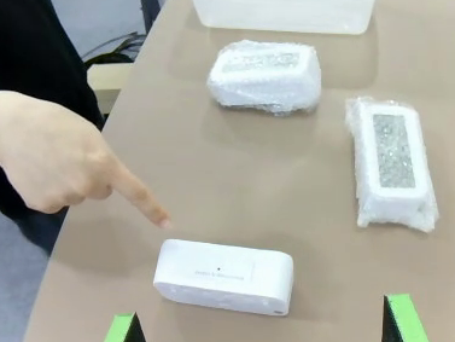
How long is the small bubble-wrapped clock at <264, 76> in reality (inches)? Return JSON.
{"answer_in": 6.0}
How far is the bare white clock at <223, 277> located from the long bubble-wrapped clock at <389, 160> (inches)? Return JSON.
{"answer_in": 9.1}
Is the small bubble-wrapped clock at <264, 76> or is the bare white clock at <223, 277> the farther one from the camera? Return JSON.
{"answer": "small bubble-wrapped clock"}
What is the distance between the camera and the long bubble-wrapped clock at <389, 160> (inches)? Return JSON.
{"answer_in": 19.2}
